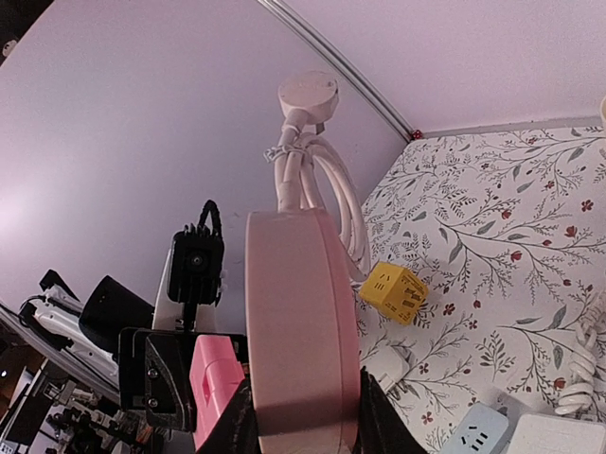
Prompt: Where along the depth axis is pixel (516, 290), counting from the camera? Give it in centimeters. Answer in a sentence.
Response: From where the picture was taken, pixel (516, 290) is about 29.8 cm away.

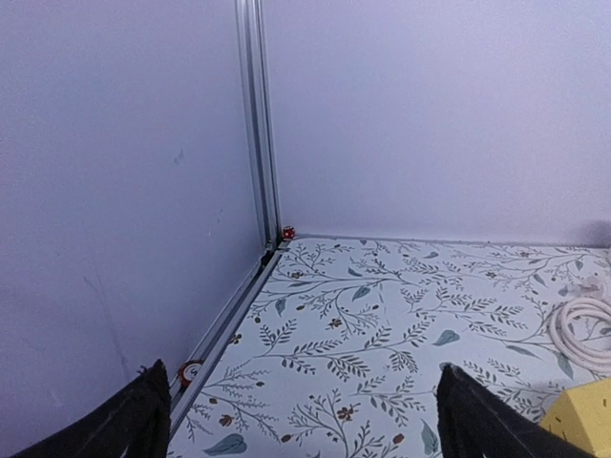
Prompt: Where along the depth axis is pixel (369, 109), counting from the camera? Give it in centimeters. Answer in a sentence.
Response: From where the picture was taken, pixel (369, 109) is about 45.5 cm away.

